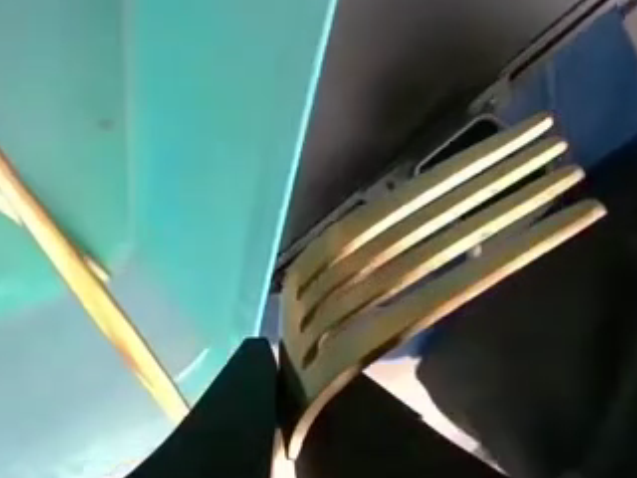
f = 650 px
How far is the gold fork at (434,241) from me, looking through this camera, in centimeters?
8.3 cm

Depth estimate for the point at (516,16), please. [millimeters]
276 mm

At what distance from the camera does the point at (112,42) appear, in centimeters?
15.9 cm

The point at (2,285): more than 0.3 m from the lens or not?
No

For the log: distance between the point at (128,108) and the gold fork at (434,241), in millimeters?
121 mm

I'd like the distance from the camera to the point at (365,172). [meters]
0.292 m

